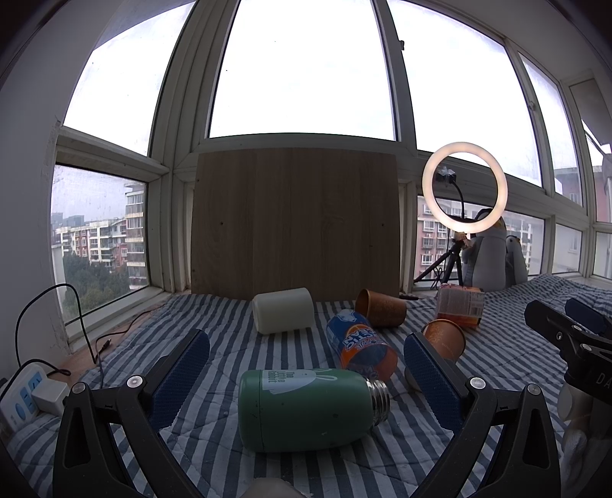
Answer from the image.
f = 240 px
<question>At a constant speed, which of the cream-white cup or the dark green flask would the camera reach later if heading straight for it?</question>
<answer>The cream-white cup.</answer>
<question>Suppose scene points in front of the lens get negative z values. Which object's z is the minimum of the two, the dark green flask or the cream-white cup?</question>
<answer>The cream-white cup.</answer>
